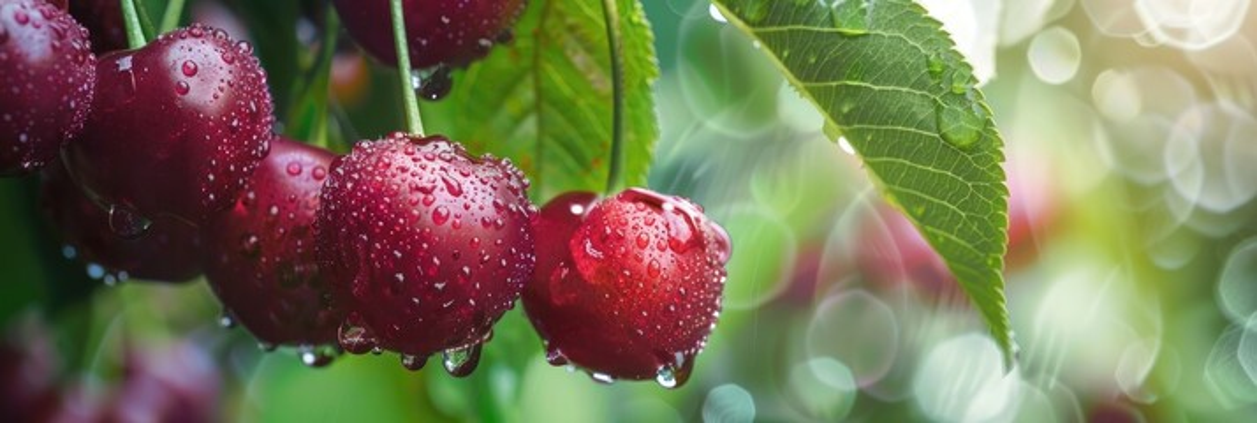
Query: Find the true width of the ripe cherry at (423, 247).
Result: 2.5 cm
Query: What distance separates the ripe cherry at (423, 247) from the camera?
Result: 24.4 cm
